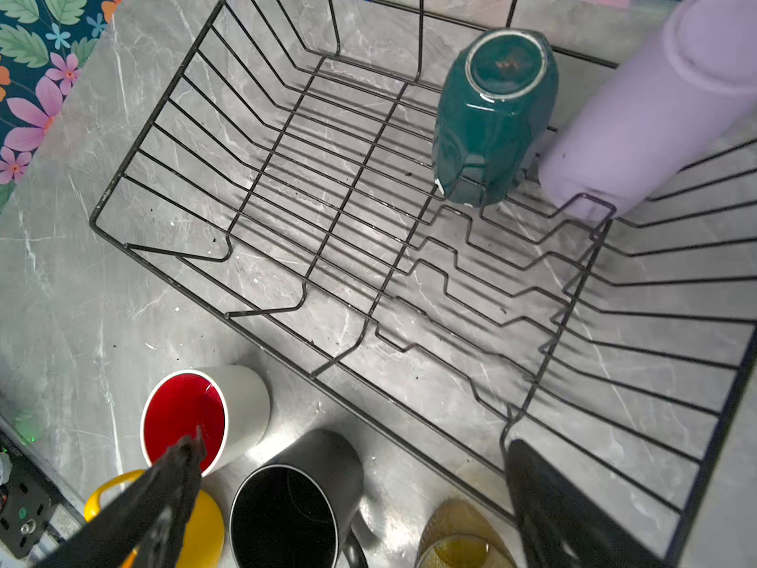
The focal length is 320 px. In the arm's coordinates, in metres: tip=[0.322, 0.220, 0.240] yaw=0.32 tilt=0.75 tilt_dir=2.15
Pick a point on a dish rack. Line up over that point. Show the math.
Dish rack: at (486, 326)
Where the gripper would land: (401, 390)
Gap right in the image ≈ 0.082 m
Gap up in the image ≈ 0.055 m
Image right, in the arm's axes = (cos(yaw), sin(yaw)) = (cos(0.32), sin(0.32)) = (0.949, 0.315)
Image up, in the arm's axes = (-sin(yaw), cos(yaw)) = (-0.315, 0.949)
Move = gap right * image right + gap up * image up = 0.082 * (0.949, 0.315) + 0.055 * (-0.315, 0.949) = (0.060, 0.078) m
Target = tip + move = (0.322, 0.220) + (0.060, 0.078) = (0.382, 0.298) m
Length of the move = sqrt(0.060^2 + 0.078^2) = 0.098 m
Lined up to begin with (within 0.02 m)? 0.098 >= 0.02, so no
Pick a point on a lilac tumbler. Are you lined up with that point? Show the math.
Lilac tumbler: at (704, 69)
Where the gripper would land: (401, 390)
Gap right in the image ≈ 0.170 m
Gap up in the image ≈ 0.156 m
Image right, in the arm's axes = (cos(yaw), sin(yaw)) = (cos(0.32), sin(0.32)) = (0.949, 0.315)
Image up, in the arm's axes = (-sin(yaw), cos(yaw)) = (-0.315, 0.949)
Move = gap right * image right + gap up * image up = 0.170 * (0.949, 0.315) + 0.156 * (-0.315, 0.949) = (0.112, 0.202) m
Target = tip + move = (0.322, 0.220) + (0.112, 0.202) = (0.434, 0.422) m
Length of the move = sqrt(0.112^2 + 0.202^2) = 0.231 m
Lined up (within 0.02 m)? 0.231 >= 0.02, so no
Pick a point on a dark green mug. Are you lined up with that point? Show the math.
Dark green mug: at (499, 91)
Where the gripper would land: (401, 390)
Gap right in the image ≈ 0.079 m
Gap up in the image ≈ 0.174 m
Image right, in the arm's axes = (cos(yaw), sin(yaw)) = (cos(0.32), sin(0.32)) = (0.949, 0.315)
Image up, in the arm's axes = (-sin(yaw), cos(yaw)) = (-0.315, 0.949)
Move = gap right * image right + gap up * image up = 0.079 * (0.949, 0.315) + 0.174 * (-0.315, 0.949) = (0.020, 0.190) m
Target = tip + move = (0.322, 0.220) + (0.020, 0.190) = (0.342, 0.410) m
Length of the move = sqrt(0.020^2 + 0.190^2) = 0.191 m
Lined up (within 0.02 m)? 0.191 >= 0.02, so no
